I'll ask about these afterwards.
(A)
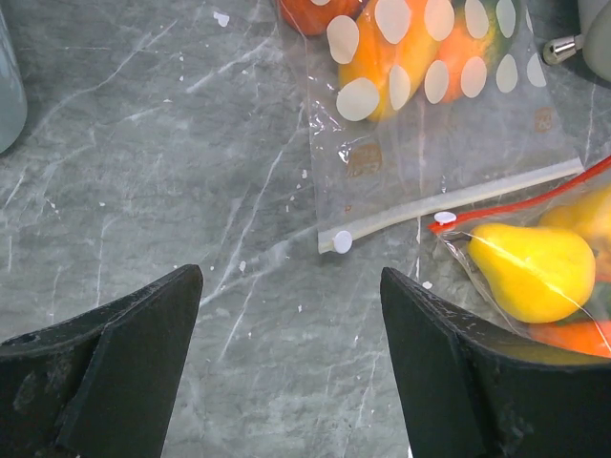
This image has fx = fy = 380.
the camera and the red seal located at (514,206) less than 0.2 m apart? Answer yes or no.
no
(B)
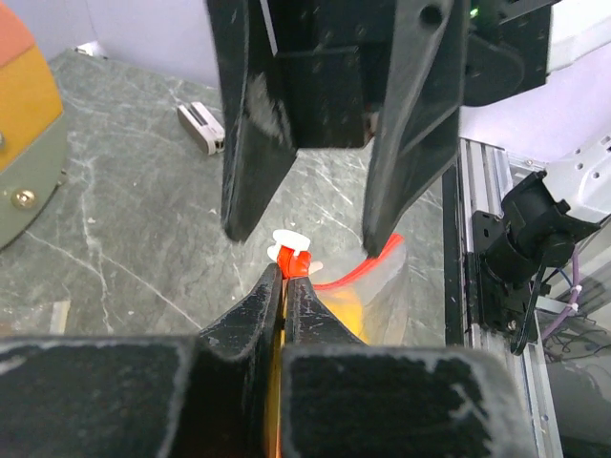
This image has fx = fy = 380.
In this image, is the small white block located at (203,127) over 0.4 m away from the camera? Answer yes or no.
yes
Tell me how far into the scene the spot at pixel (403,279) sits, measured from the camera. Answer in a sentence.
The range from the camera to the spot at pixel (403,279) is 0.474 m.
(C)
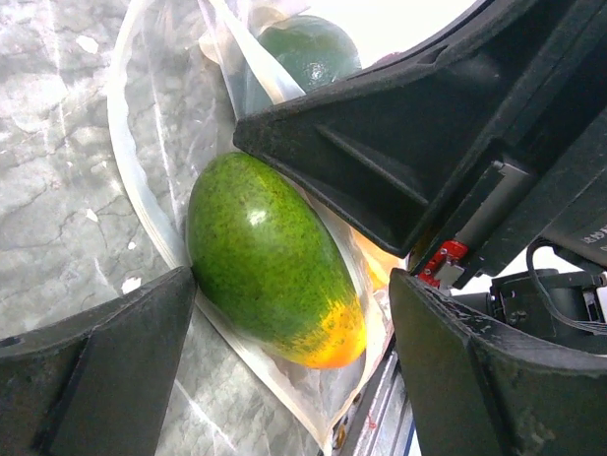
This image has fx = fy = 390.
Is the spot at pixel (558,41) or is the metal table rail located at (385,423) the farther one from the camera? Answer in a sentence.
Given the spot at pixel (558,41) and the metal table rail located at (385,423), the farther one from the lens is the metal table rail located at (385,423).
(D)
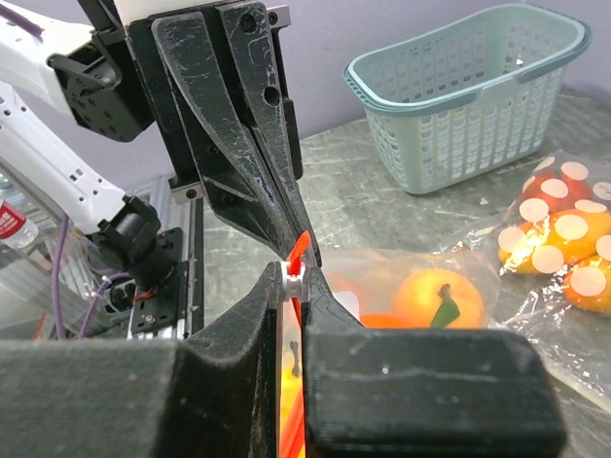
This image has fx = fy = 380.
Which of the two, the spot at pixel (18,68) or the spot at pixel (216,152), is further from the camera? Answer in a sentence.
In this photo, of the spot at pixel (18,68) and the spot at pixel (216,152), the more distant one is the spot at pixel (18,68).
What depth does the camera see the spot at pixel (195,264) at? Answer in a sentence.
From the lens, the spot at pixel (195,264) is about 0.622 m away.
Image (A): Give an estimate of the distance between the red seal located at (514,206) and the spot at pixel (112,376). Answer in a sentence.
distance from the red seal located at (514,206) to the spot at pixel (112,376) is roughly 0.312 m
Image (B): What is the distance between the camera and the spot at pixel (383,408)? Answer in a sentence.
From where the picture was taken, the spot at pixel (383,408) is about 0.033 m away.
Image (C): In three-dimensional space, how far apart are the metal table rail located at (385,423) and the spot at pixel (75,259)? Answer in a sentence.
The metal table rail located at (385,423) and the spot at pixel (75,259) are 0.246 m apart.
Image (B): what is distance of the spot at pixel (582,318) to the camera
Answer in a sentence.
Relative to the camera, the spot at pixel (582,318) sits at a depth of 0.957 m.
